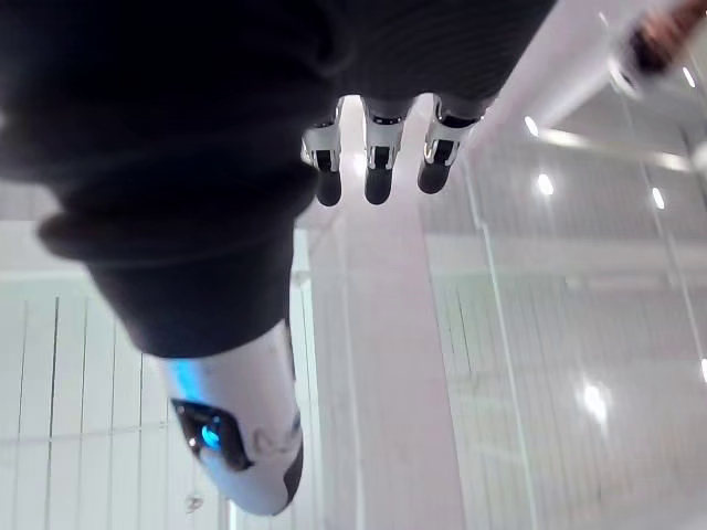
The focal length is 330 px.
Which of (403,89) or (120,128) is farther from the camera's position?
(403,89)

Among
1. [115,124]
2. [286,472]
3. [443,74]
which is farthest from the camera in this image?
[286,472]

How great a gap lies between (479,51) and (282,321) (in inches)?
2.62

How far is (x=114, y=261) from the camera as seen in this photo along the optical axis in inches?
2.03

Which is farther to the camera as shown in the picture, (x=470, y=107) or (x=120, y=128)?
(x=470, y=107)

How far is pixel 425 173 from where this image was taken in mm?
172

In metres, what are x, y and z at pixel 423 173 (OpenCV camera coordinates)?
(0.041, -0.054, 0.174)

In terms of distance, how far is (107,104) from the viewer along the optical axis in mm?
43

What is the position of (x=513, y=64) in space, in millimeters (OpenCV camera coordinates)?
(37, -47, 74)

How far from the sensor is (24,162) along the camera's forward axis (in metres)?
0.04

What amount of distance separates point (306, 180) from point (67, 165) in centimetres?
3.4

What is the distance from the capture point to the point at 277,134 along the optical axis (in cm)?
6.1

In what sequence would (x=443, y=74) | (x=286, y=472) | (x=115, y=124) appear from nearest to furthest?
1. (x=115, y=124)
2. (x=443, y=74)
3. (x=286, y=472)

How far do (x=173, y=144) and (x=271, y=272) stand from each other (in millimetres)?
26

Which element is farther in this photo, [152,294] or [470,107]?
[470,107]

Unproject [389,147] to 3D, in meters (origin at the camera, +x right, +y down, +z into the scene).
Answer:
(0.019, -0.055, 0.141)

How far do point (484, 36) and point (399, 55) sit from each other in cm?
1.5

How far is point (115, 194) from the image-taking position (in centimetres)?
5.0

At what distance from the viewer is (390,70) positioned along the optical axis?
0.206 ft

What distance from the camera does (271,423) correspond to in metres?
0.08

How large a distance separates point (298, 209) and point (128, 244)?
0.03 m

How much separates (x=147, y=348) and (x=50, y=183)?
0.04 meters

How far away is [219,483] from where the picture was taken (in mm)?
97
